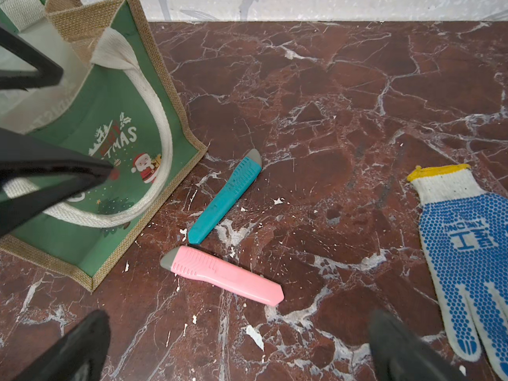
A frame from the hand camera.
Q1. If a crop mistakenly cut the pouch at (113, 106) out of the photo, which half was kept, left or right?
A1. Right

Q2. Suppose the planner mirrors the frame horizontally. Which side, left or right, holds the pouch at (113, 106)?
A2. Right

